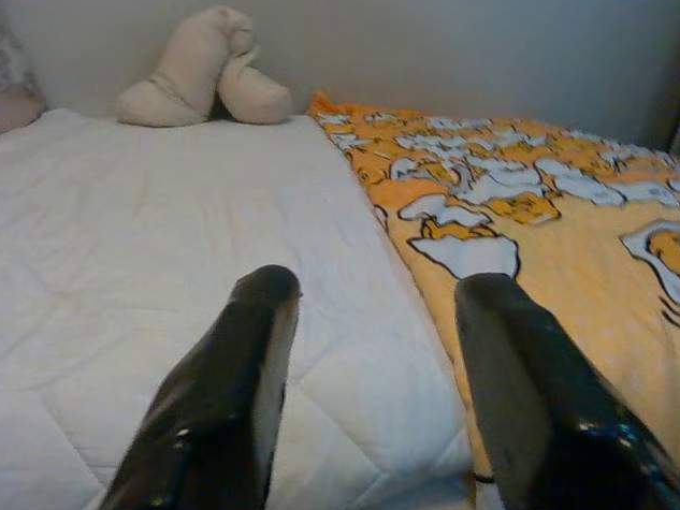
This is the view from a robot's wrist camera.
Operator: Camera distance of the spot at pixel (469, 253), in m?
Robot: 0.527 m
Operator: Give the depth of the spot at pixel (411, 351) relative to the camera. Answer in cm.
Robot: 39.8 cm
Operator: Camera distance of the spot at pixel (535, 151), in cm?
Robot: 100.3 cm
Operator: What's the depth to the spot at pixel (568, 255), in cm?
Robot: 52.7 cm
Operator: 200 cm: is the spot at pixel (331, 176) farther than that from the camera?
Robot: no
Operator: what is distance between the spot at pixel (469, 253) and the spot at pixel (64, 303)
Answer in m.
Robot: 0.442 m
